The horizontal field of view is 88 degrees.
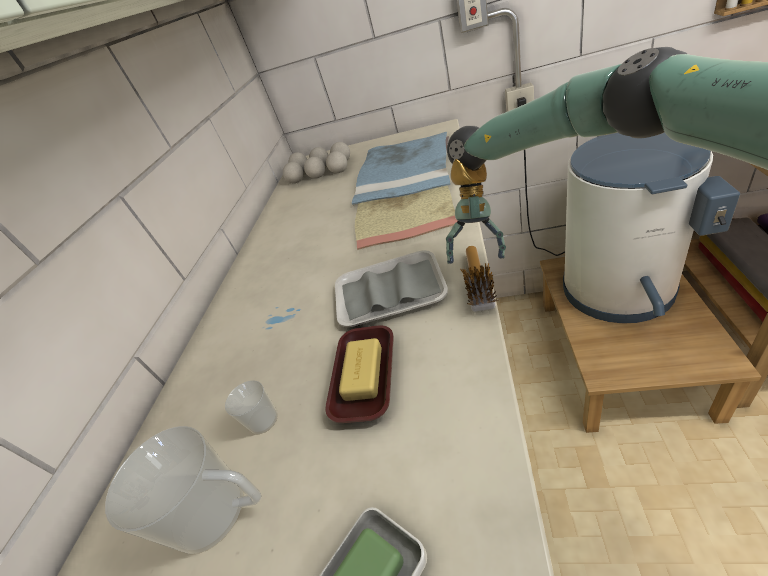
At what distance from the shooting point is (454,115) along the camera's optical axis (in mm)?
1381

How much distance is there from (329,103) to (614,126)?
1.14 m

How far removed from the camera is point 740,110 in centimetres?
30.6

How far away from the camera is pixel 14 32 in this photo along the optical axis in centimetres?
36.2

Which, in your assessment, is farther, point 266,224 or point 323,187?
point 323,187

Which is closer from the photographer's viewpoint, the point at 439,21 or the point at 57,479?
the point at 57,479

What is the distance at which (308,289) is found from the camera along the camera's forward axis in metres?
0.84

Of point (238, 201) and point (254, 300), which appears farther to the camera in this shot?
point (238, 201)

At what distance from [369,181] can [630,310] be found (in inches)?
36.68

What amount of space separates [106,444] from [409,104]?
1.26 metres

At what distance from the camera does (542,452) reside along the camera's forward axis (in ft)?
4.42

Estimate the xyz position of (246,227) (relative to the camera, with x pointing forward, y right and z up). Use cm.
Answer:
(111.7, -38.4, 16.9)

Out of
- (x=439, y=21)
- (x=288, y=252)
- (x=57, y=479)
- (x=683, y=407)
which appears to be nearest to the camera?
(x=57, y=479)

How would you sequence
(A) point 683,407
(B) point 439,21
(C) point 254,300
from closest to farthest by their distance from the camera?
(C) point 254,300
(B) point 439,21
(A) point 683,407

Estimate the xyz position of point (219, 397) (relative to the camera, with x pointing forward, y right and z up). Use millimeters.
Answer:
(680, -280, -186)

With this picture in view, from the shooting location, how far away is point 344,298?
0.78 m

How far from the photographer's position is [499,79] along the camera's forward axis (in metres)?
1.30

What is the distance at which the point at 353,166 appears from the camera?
4.180 ft

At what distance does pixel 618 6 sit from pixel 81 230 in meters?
1.46

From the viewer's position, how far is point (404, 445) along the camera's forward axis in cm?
52.7

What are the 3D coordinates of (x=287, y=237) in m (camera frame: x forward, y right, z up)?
(1.039, -0.251, 0.131)

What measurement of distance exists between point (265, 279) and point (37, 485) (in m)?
0.52

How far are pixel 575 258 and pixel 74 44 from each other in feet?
4.43
